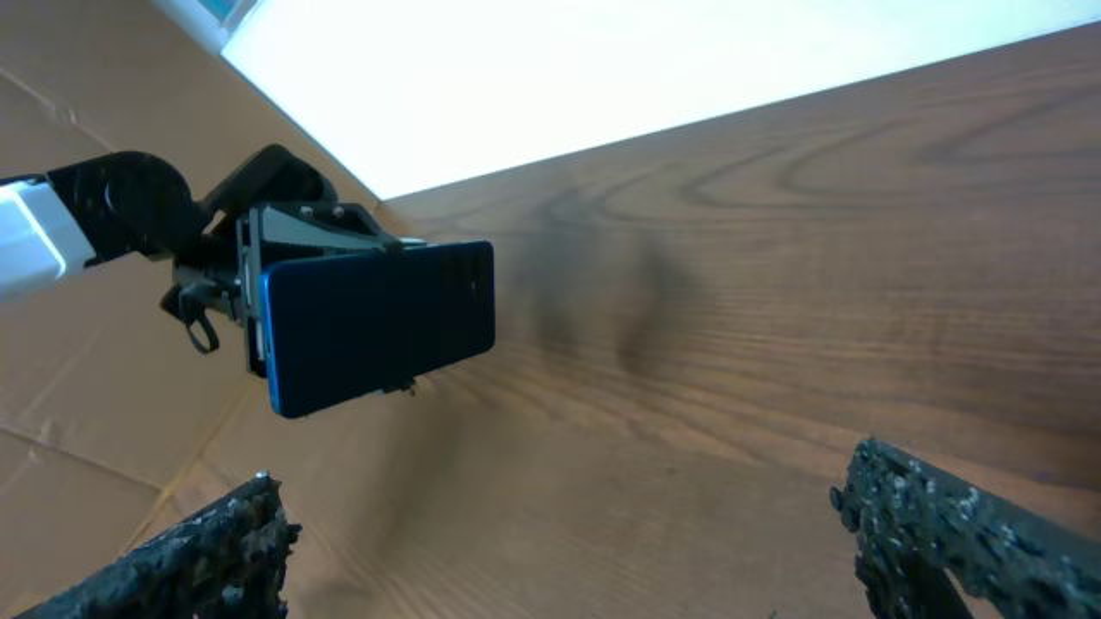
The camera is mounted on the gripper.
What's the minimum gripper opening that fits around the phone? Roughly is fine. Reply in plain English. 69 mm, roughly.
